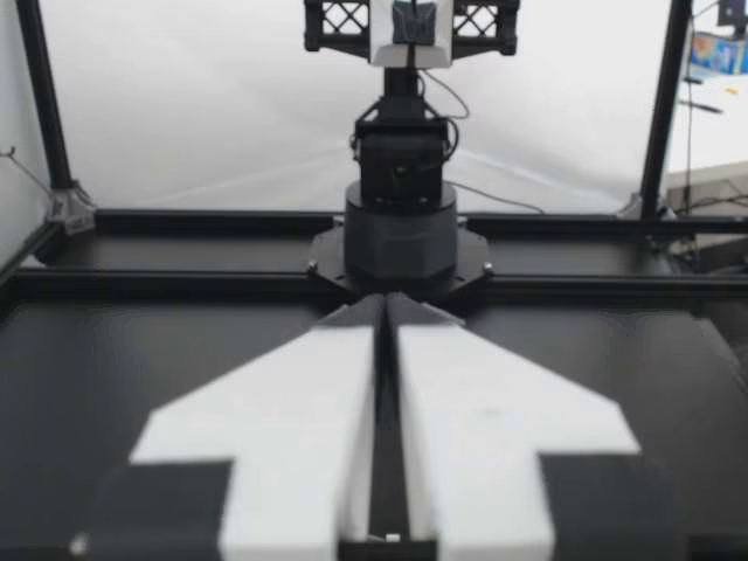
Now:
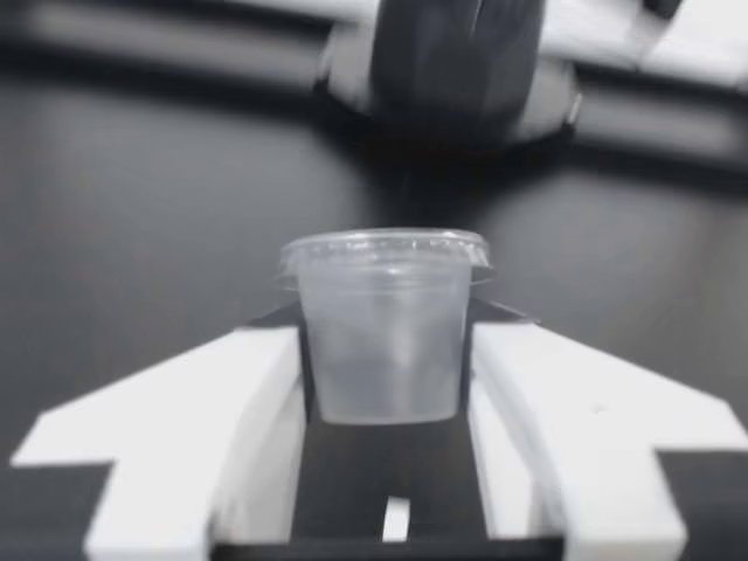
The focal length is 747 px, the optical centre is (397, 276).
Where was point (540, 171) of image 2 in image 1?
[473, 309]
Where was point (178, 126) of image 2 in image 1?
[223, 321]
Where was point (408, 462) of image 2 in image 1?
[402, 515]
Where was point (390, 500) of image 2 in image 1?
[395, 538]
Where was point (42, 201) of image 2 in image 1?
[150, 390]
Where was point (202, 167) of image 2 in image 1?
[245, 348]
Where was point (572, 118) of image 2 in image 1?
[490, 268]
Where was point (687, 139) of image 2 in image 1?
[579, 264]
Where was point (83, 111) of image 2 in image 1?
[158, 321]
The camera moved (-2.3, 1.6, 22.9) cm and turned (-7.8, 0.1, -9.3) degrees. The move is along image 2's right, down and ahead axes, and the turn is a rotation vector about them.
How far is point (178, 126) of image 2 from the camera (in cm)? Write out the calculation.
In image 1: (223, 321)
Lens distortion: small
With the camera's turn undone = (223, 321) rotated by (7.8, -0.1, 9.3) degrees = (224, 191)
Parallax in y = 191 − 126 = 65 px
Pixels from centre = 191 − 276 = -85 px
Depth = (focal length × move down − pixels from centre × move ahead) / parallax = (747 × 1.6 − (-85) × 22.9) / 65 = (1195.2 − (-1946.5)) / 65 = 3141.7 / 65 = 48.3 cm
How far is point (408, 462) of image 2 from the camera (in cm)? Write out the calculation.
In image 1: (402, 515)
Lens distortion: small
With the camera's turn undone = (402, 515) rotated by (7.8, -0.1, 9.3) degrees = (371, 405)
Parallax in y = 405 − 462 = -57 px
Pixels from centre = 405 − 276 = 129 px
Depth = (focal length × move down − pixels from centre × move ahead) / parallax = (747 × 1.6 − 129 × 22.9) / (-57) = (1195.2 − 2954.1) / (-57) = -1758.9 / (-57) = 30.9 cm
